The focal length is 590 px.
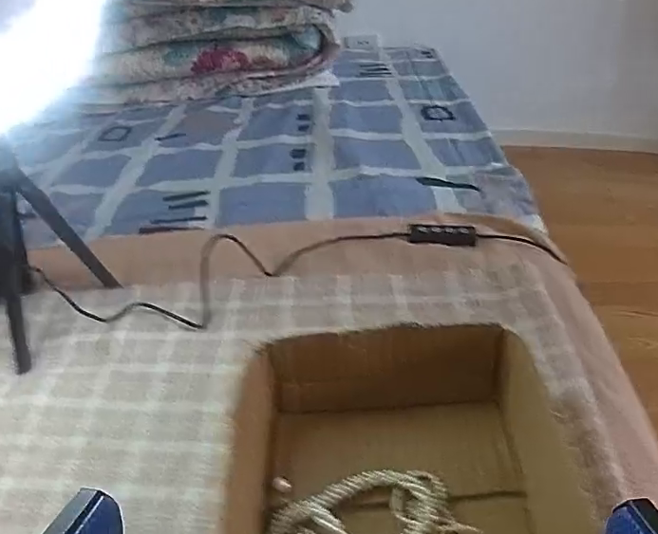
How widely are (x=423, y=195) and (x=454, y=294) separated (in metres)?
0.233

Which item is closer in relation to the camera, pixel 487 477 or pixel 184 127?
pixel 487 477

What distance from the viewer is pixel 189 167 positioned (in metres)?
0.844

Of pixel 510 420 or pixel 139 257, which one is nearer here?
pixel 510 420

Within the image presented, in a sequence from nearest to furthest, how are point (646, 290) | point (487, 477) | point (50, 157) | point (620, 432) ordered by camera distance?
point (487, 477) → point (620, 432) → point (50, 157) → point (646, 290)

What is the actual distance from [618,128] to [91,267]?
1.634m

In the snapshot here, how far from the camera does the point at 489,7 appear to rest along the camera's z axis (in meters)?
1.473

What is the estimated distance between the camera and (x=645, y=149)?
1.663 meters

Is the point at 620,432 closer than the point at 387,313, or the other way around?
the point at 620,432

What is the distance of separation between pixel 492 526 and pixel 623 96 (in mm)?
1653

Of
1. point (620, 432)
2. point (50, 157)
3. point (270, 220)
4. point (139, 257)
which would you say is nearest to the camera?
point (620, 432)

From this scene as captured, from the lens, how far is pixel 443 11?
1.491 meters

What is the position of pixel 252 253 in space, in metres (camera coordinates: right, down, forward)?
(-0.076, -0.014, 0.578)

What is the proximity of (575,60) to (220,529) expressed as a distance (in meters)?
1.670

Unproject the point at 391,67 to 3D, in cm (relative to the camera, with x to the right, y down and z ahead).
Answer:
(14.1, -46.8, 130.8)

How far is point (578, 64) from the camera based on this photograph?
1537mm

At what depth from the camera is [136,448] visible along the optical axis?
14.72 inches

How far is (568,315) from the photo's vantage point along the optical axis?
48.2 centimetres

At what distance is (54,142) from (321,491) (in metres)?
0.951

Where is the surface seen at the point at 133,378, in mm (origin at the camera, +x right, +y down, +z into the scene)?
(-154, 85, 435)

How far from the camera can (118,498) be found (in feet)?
1.109

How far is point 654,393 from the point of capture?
81.1cm

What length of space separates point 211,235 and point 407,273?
8.55 inches
